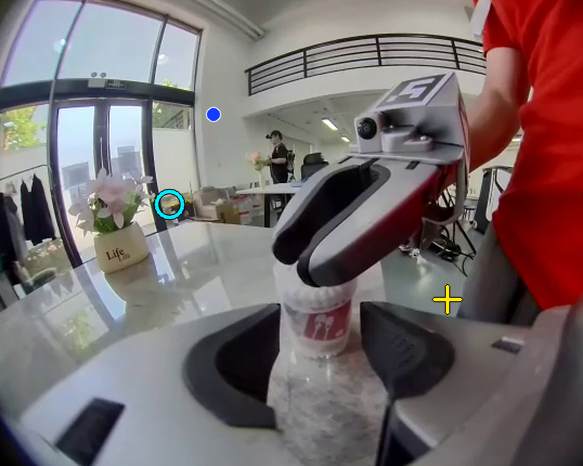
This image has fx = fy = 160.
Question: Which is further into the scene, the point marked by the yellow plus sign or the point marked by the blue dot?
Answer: point marked by the blue dot

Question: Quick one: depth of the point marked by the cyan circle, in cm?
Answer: 223

